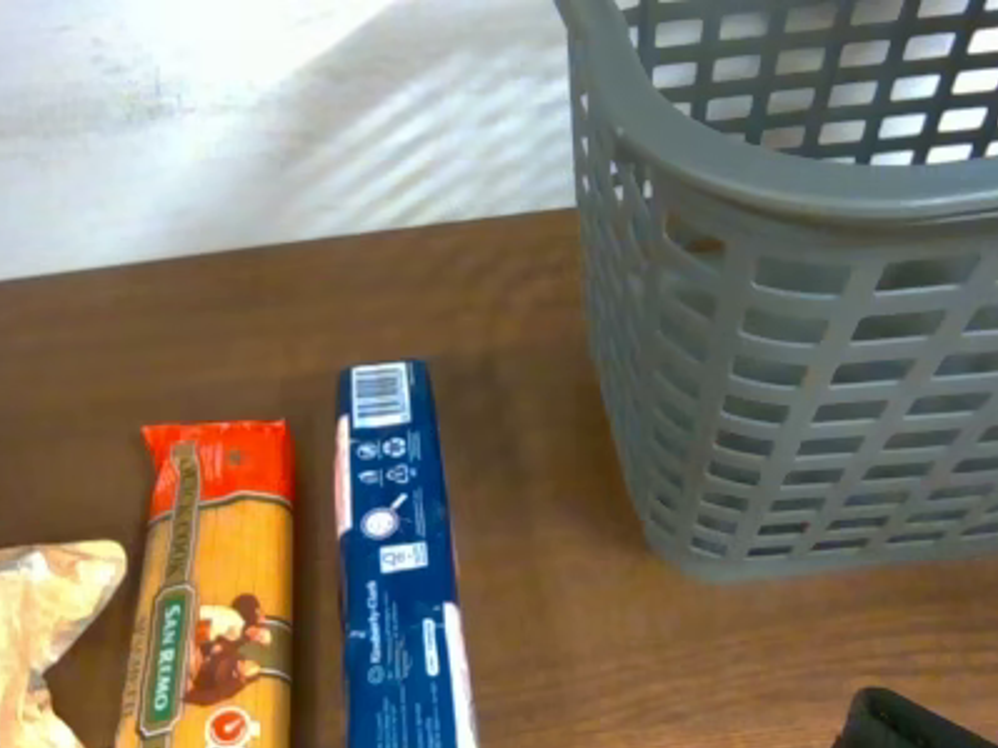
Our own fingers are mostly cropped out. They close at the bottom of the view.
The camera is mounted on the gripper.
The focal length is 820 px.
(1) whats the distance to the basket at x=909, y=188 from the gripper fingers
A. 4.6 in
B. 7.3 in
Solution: B. 7.3 in
